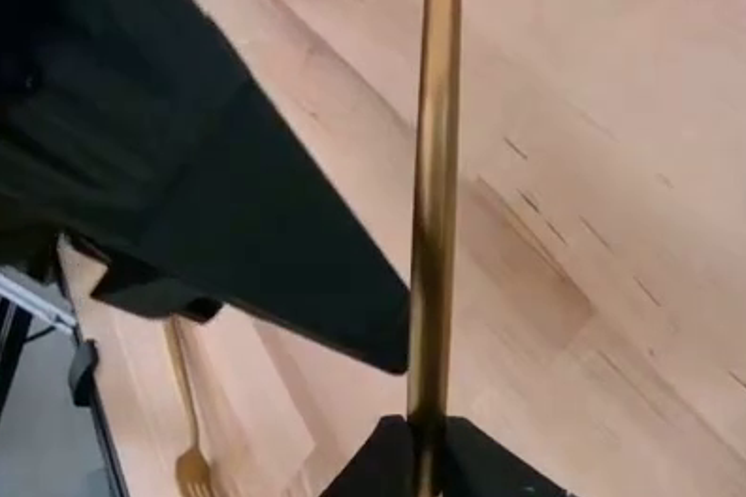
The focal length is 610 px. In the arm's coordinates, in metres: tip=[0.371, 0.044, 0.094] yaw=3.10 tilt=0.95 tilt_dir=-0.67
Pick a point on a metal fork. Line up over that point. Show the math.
Metal fork: pixel (194, 471)
Going straight down, the gripper lands at: (669, 433)
Gap right in the image ~ -0.266 m
Gap up in the image ~ -0.025 m
Image right, in the arm's axes = (cos(yaw), sin(yaw)) = (cos(3.10), sin(3.10)) = (-0.999, 0.042)
Image up, in the arm's axes = (-sin(yaw), cos(yaw)) = (-0.042, -0.999)
Move = gap right * image right + gap up * image up = -0.266 * (-0.999, 0.042) + (-0.025) * (-0.042, -0.999) = (0.267, 0.014) m
New position = tip + move = (0.371, 0.044) + (0.267, 0.014) = (0.638, 0.058) m
Distance to move = sqrt(0.267**2 + 0.014**2) = 0.267 m
Already lined up (within 0.02 m)? 0.267 >= 0.02, so no
